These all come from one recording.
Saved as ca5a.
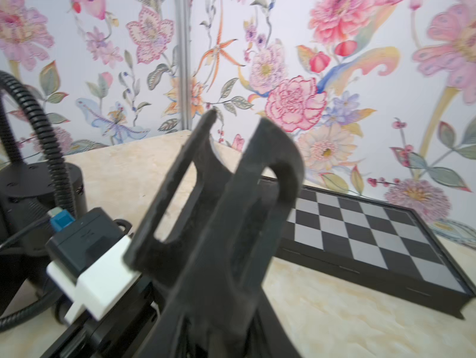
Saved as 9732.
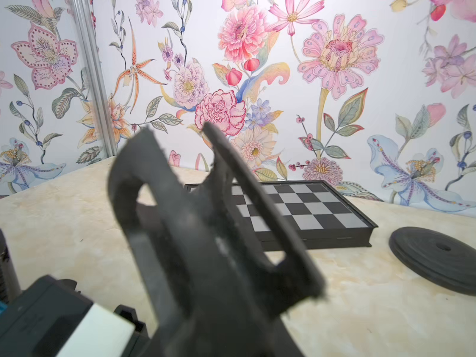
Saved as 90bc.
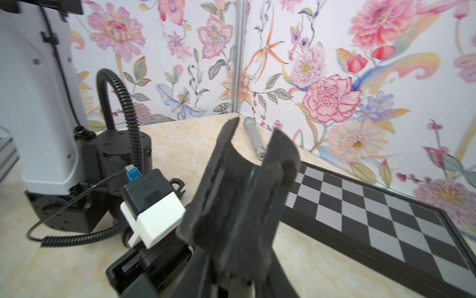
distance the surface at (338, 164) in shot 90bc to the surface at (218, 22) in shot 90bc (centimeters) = 64.8
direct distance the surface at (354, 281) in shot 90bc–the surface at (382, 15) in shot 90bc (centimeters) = 47.3
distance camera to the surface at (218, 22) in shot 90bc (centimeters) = 66.2
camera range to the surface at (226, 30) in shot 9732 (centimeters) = 47.2
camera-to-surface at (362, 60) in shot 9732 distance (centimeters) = 43.1
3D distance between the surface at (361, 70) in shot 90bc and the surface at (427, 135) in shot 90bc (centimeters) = 18.4
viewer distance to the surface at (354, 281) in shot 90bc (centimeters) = 22.9
